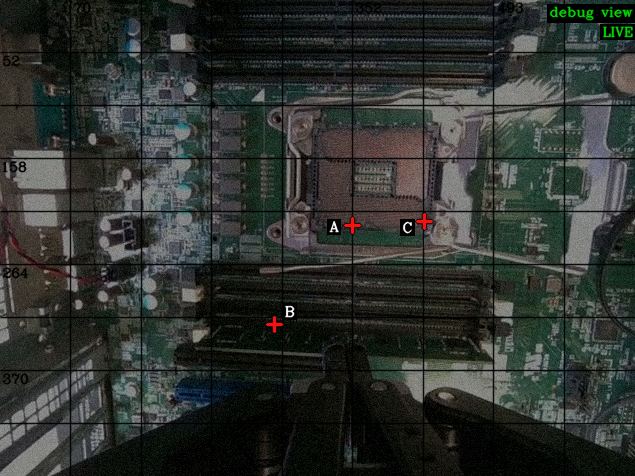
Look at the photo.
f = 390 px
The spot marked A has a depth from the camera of 7.6 inches.
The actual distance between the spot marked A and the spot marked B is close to 2.6 inches.
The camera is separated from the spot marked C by 7.4 inches.
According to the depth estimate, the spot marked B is 8.0 inches from the camera.
